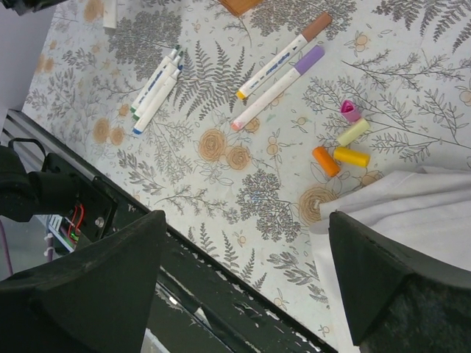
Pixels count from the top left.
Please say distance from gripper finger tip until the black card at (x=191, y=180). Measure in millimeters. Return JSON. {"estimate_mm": null}
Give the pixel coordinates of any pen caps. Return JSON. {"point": [352, 156]}
